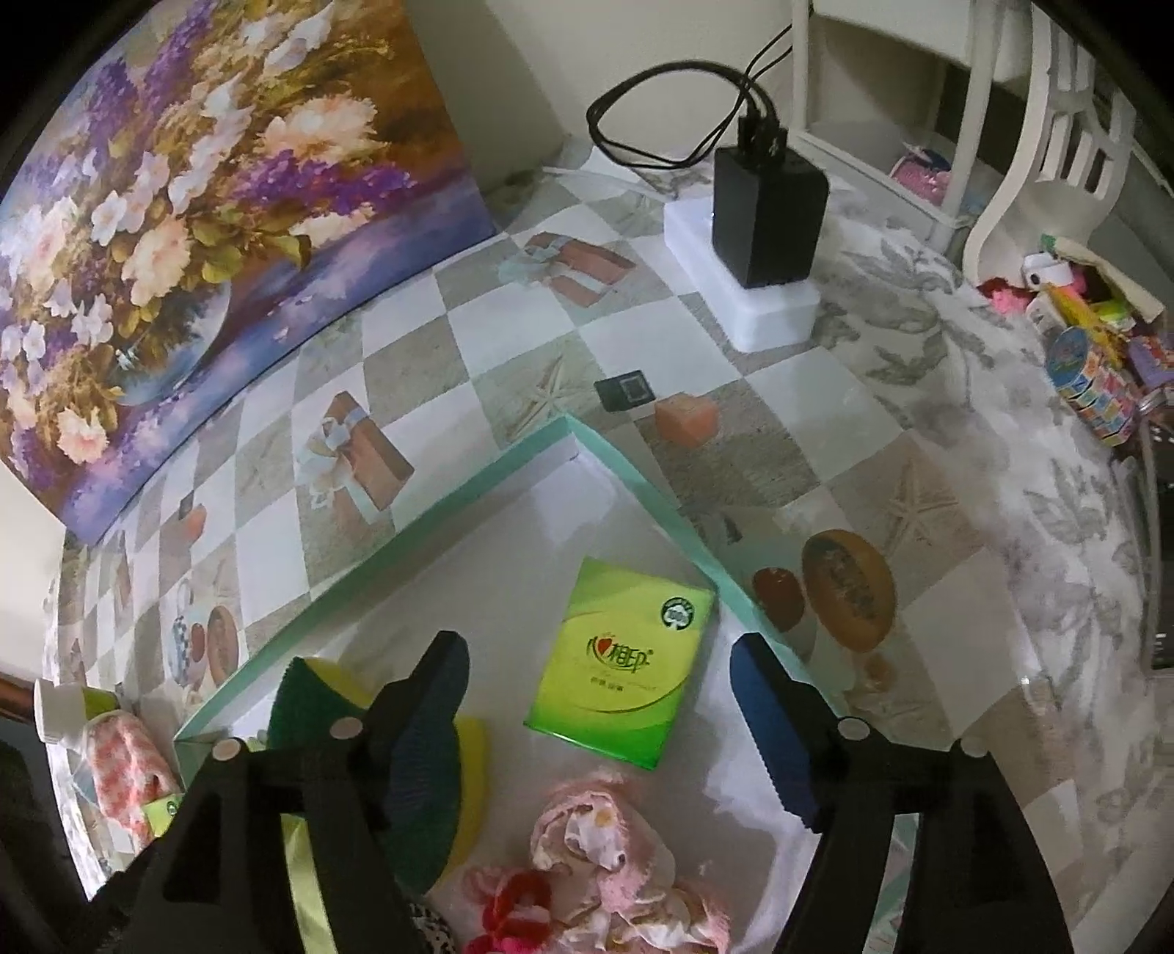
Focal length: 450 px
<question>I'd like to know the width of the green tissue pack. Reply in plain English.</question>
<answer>4.4 cm</answer>
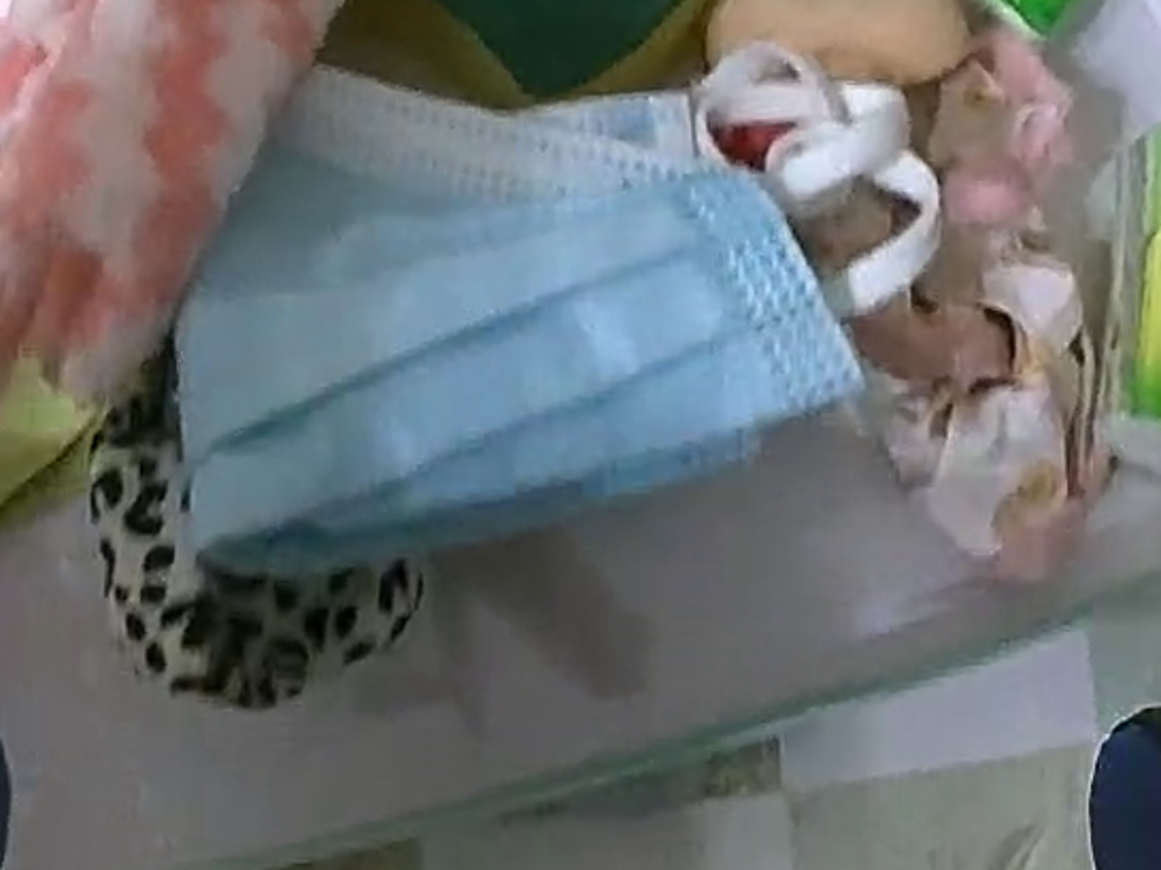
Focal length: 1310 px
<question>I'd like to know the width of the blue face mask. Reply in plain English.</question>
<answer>8.1 cm</answer>
